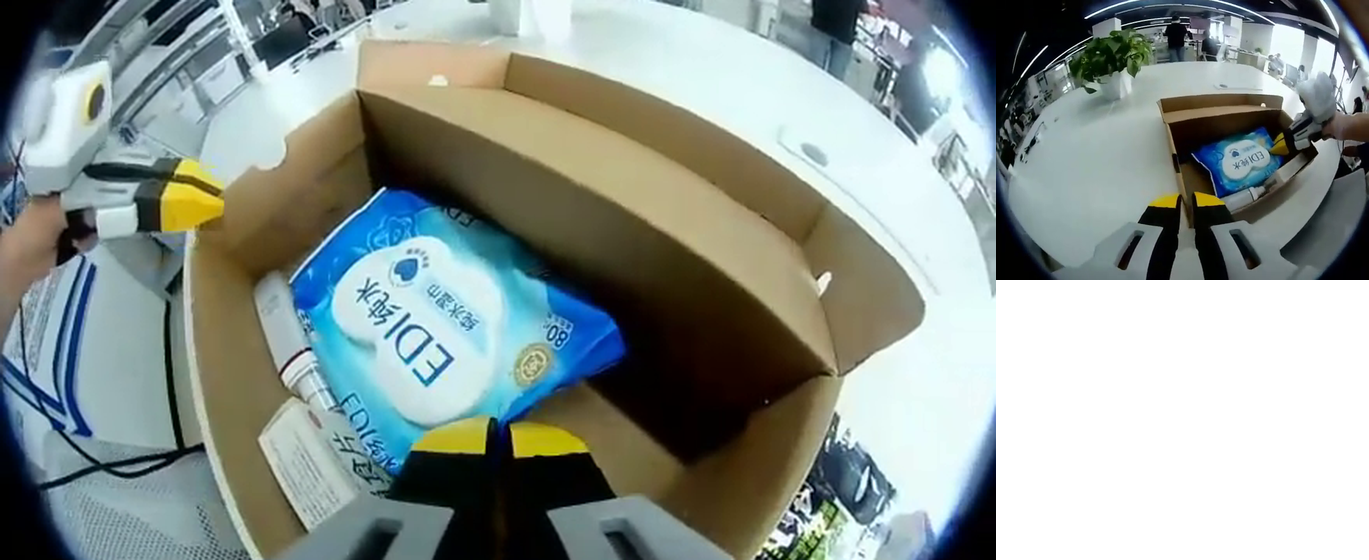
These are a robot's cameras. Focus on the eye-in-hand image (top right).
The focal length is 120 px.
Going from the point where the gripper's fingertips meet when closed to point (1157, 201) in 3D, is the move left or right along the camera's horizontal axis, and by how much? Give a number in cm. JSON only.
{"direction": "left", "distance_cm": 2.2}

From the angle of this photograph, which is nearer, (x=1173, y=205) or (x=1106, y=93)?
(x=1173, y=205)

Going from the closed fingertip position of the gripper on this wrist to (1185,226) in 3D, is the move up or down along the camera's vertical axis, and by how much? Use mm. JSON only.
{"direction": "down", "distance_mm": 91}

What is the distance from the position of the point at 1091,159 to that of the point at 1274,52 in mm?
5381

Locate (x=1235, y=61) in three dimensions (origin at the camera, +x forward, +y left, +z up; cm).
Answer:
(366.6, -179.6, 286.4)

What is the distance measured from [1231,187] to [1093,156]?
32.9cm

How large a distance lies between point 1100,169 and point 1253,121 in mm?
367

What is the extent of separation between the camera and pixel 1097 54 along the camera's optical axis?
254 mm

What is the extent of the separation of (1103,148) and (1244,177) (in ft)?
1.105

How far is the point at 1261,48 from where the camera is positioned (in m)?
3.068

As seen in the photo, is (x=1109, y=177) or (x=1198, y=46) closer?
(x=1109, y=177)

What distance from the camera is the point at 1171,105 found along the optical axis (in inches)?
13.15

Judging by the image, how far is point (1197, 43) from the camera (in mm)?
2520

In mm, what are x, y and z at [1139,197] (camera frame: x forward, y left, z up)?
(194, 86, -107)

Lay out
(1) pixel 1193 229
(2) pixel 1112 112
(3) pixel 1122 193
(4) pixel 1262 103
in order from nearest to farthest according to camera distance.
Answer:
(1) pixel 1193 229 → (3) pixel 1122 193 → (4) pixel 1262 103 → (2) pixel 1112 112

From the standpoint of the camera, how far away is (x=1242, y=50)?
279.9 centimetres

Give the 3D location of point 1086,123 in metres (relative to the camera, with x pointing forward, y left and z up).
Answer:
(0.349, 0.380, 0.058)

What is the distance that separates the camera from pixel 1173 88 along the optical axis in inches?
19.59

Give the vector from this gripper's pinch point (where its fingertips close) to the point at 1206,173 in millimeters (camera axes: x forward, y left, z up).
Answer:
(104, -39, -16)

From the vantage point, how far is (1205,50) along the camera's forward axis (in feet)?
7.301

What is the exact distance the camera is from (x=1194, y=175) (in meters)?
0.226

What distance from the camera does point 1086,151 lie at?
263 millimetres

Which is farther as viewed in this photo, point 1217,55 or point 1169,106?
point 1217,55

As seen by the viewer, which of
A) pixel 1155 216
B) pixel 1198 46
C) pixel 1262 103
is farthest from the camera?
pixel 1198 46

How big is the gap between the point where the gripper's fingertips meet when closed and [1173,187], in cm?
9.7

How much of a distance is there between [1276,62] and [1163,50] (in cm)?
342.4

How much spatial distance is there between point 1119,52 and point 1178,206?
470 mm
